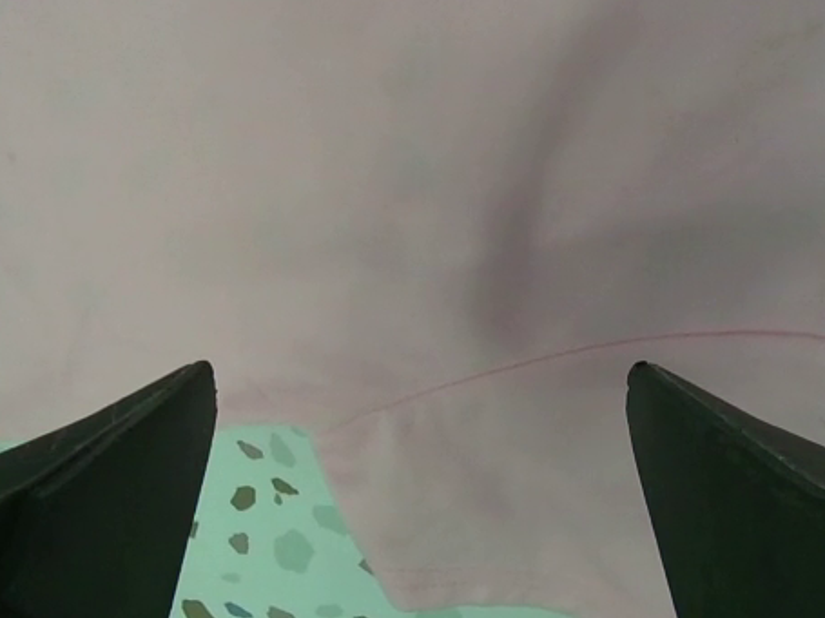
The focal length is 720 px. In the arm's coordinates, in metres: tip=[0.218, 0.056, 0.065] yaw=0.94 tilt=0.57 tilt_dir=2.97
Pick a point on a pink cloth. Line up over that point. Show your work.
Pink cloth: at (425, 136)
Where the gripper would land: (478, 284)
Gap right in the picture ≈ -0.014 m
Gap up in the picture ≈ 0.042 m
Picture right, in the arm's axes = (cos(yaw), sin(yaw)) = (cos(0.94), sin(0.94)) = (0.590, 0.808)
Picture up, in the arm's axes = (-sin(yaw), cos(yaw)) = (-0.808, 0.590)
Move = gap right × picture right + gap up × picture up = -0.014 × (0.590, 0.808) + 0.042 × (-0.808, 0.590) = (-0.042, 0.013) m
Goal = tip + move = (0.218, 0.056) + (-0.042, 0.013) = (0.176, 0.069) m
Length of the move = √((-0.042)² + 0.013²) = 0.044 m
Lined up before the move (within 0.02 m)? 0.044 ≥ 0.02, so no
